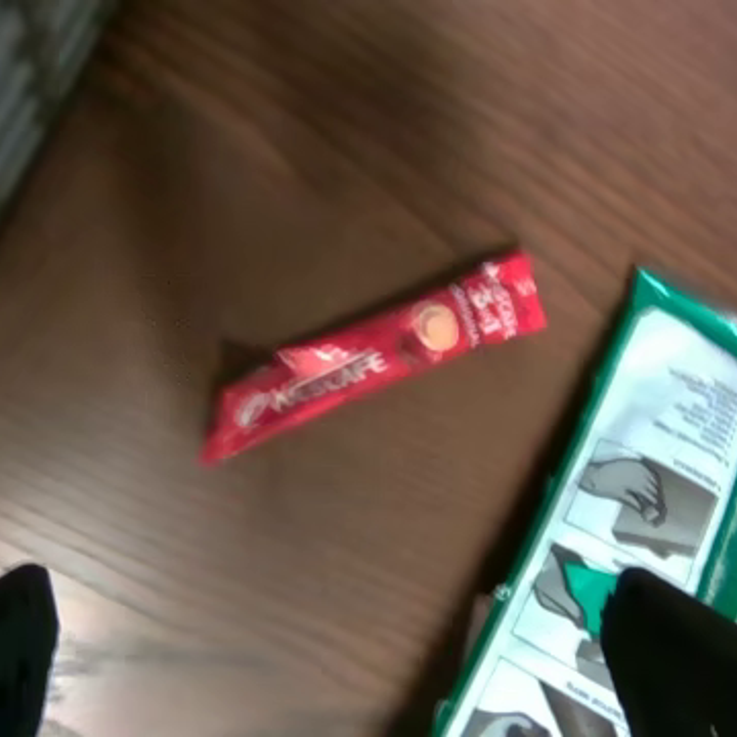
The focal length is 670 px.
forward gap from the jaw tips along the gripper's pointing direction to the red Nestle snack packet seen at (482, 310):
182 millimeters
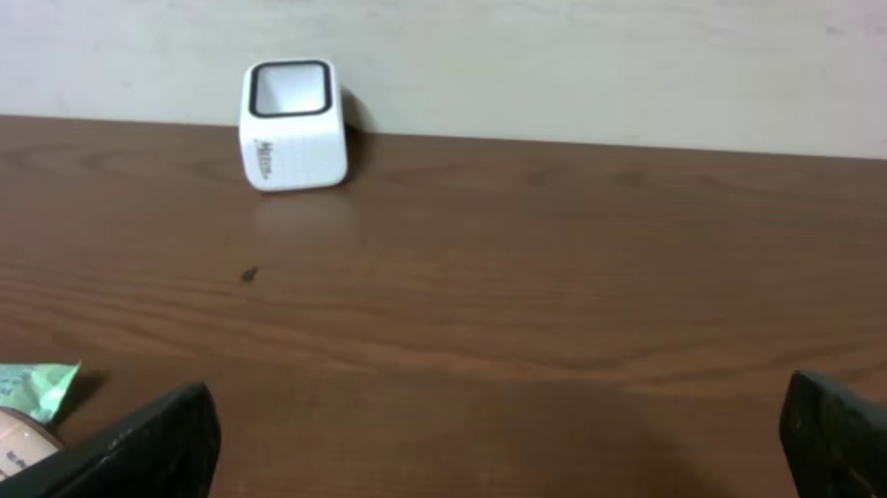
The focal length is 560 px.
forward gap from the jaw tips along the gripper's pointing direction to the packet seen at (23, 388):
142 millimeters
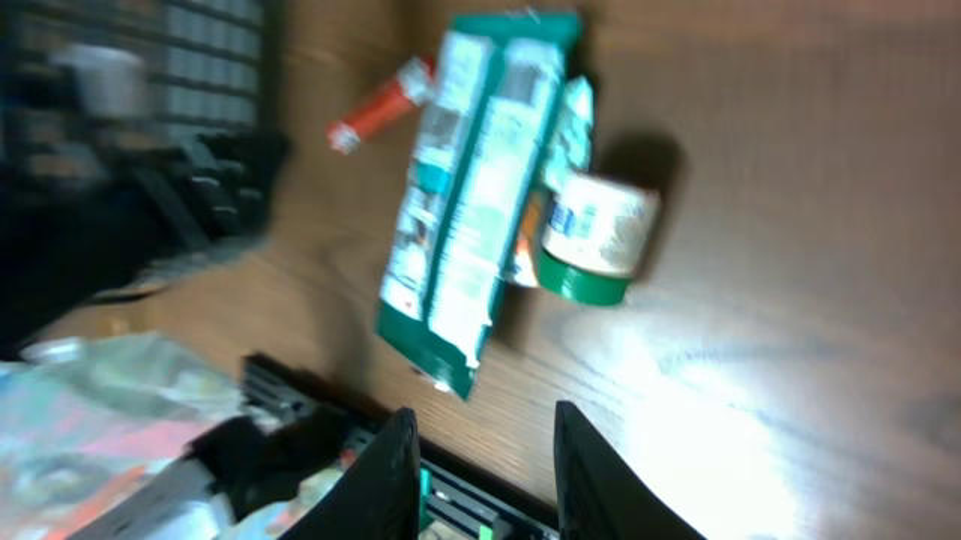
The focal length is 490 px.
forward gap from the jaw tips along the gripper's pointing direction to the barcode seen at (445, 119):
345 millimeters
